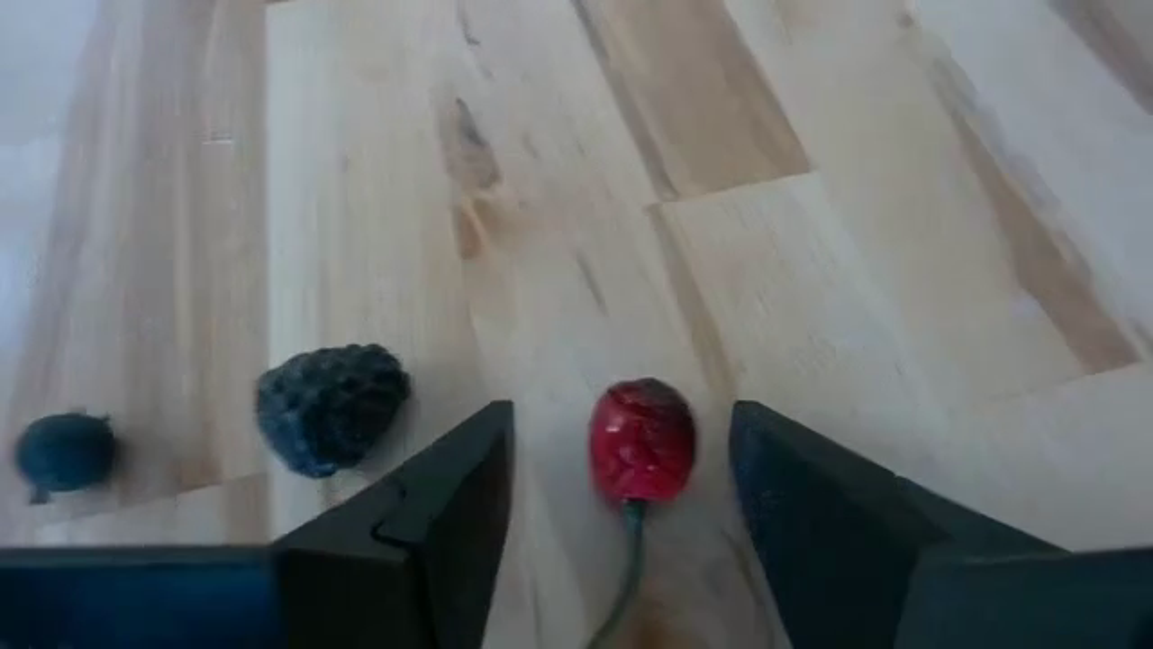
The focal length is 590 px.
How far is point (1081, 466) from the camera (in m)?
0.11
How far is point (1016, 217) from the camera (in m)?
0.14
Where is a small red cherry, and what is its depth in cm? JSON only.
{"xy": [642, 438], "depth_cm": 9.6}
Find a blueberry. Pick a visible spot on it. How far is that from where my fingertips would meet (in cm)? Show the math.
Where the fingertips would meet: at (635, 431), depth: about 11.0 cm
Blueberry: at (65, 451), depth: about 10.6 cm
Ahead = object depth - fingertip depth = 10.6 - 11.0 = -0.4 cm
Right of the fingertips: about -10.5 cm
Down from the fingertips: about 0.3 cm
Straight-line distance = sqrt(ahead^2 + right^2 + down^2) = sqrt((-0.4)^2 + (-10.5)^2 + 0.3^2) = 10.5 cm
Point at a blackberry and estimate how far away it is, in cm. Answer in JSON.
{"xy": [332, 406], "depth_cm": 10.0}
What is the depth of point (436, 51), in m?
0.17
